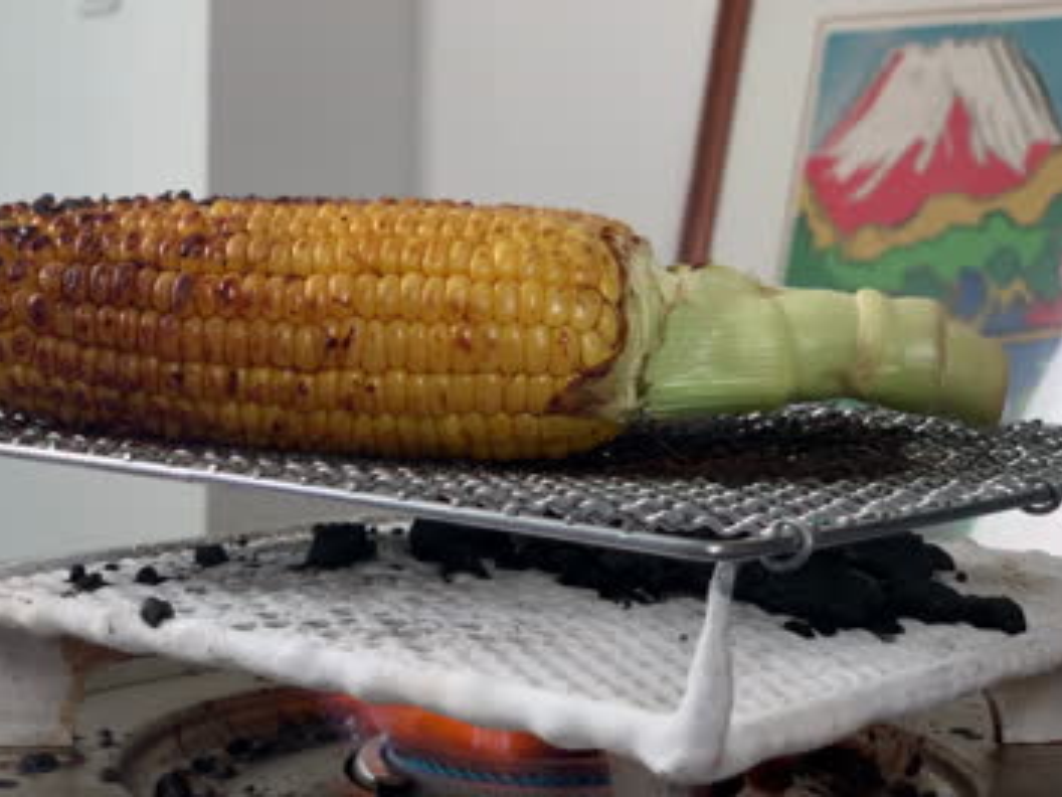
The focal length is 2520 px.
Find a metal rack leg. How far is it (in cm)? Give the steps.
Position in the image: (707, 686)
Edge pixels: (689, 777), (731, 563)
Apparent size = sqrt((731 - 689)**2 + (777 - 563)**2) = 218 px
Actual size ~ 3.6 cm
Depth = focal length * actual size / apparent size = 2520 * 3.6 / 218 = 41.6 cm
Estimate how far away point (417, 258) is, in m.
0.519
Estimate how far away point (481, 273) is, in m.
0.514
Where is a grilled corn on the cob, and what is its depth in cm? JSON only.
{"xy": [339, 324], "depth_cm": 51.7}
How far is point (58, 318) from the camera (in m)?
0.537
